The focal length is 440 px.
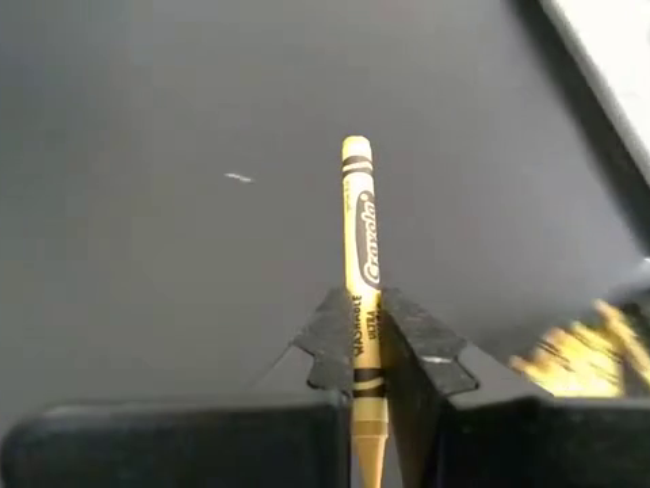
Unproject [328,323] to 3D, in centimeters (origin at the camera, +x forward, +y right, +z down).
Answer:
(8.9, 0.1, 1.6)

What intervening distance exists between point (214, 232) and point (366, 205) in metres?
0.128

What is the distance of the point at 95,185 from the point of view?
22.2 cm

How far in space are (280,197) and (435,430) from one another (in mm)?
199

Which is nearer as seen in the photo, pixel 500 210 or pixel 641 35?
pixel 500 210

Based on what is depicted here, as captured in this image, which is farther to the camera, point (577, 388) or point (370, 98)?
point (370, 98)

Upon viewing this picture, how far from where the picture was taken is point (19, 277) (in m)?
0.195

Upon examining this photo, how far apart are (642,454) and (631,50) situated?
111.44 inches

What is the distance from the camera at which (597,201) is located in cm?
33.8

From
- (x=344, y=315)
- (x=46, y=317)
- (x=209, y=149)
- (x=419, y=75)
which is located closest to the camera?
(x=344, y=315)

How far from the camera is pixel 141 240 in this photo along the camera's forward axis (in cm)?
21.8

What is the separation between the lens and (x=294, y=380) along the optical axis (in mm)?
66

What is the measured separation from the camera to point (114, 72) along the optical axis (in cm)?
25.0

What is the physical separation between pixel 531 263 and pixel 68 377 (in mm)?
271

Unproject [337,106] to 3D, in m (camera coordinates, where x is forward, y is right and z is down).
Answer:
(0.293, 0.009, -0.091)

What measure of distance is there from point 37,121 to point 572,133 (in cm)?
38.0

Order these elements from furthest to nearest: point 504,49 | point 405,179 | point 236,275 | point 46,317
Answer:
point 504,49, point 405,179, point 236,275, point 46,317

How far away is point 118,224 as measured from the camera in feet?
0.715

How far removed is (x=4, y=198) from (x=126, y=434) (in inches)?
8.56

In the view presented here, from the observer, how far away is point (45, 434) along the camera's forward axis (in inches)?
1.45

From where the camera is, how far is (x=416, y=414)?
0.076 metres

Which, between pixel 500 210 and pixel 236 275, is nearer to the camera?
pixel 236 275

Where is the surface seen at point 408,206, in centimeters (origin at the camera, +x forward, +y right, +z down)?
(27.9, 5.3, -2.4)
